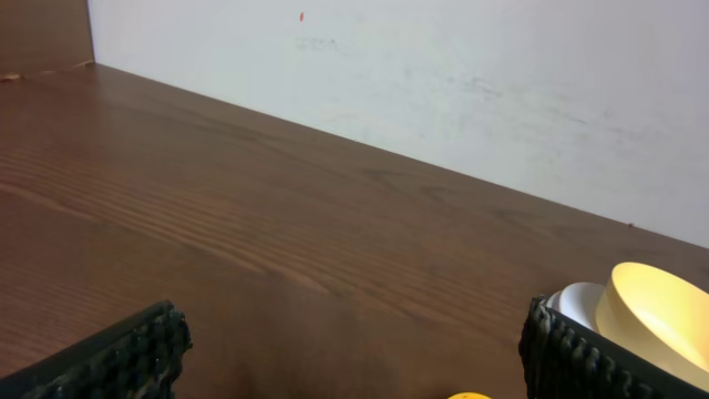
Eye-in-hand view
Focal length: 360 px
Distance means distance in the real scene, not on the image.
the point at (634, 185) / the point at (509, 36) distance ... 32.0 centimeters
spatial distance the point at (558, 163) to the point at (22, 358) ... 65.1 centimeters
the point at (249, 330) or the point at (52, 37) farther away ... the point at (52, 37)
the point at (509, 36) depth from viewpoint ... 49.9 centimeters
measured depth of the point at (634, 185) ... 57.3 centimeters
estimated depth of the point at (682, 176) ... 55.4 centimeters
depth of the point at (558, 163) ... 57.3 centimeters
